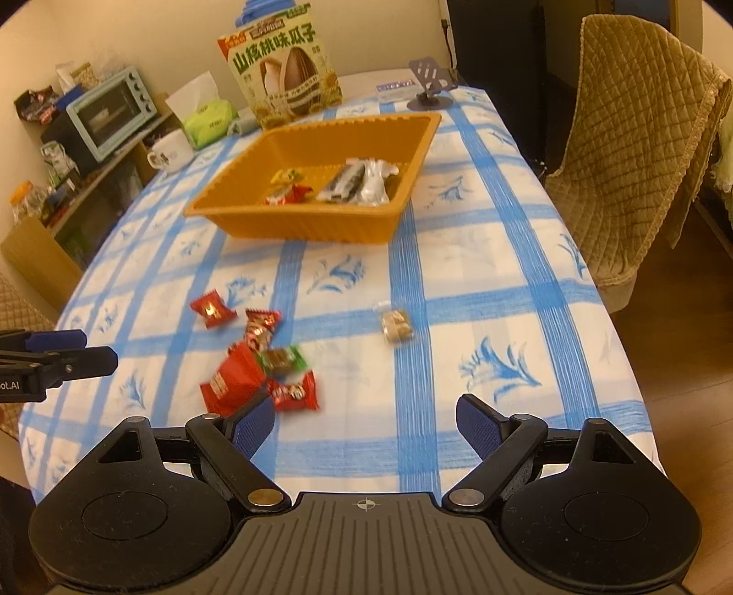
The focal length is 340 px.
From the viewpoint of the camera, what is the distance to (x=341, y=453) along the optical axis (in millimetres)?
225

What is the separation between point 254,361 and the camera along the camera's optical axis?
0.839ft

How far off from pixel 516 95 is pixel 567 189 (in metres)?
0.349

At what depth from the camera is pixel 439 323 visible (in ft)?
0.883

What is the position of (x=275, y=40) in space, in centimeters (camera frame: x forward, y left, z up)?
(48.6, 17.4, 53.5)

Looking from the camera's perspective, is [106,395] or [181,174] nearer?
[106,395]

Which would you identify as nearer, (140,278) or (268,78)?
(140,278)

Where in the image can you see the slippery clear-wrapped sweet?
(396, 325)

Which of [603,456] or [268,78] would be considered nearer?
[603,456]

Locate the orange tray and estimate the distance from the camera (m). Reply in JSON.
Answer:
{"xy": [293, 224], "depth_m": 0.341}

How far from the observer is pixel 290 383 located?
9.82 inches

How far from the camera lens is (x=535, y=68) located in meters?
0.742

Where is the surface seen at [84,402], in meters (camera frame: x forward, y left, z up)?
(0.313, 0.352, -0.107)

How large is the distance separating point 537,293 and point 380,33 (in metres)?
1.250

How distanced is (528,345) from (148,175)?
1521mm

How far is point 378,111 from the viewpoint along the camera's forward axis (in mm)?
566

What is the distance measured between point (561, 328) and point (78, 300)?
2.362 ft

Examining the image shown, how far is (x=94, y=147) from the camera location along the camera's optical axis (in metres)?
0.879

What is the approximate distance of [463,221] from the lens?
332 mm
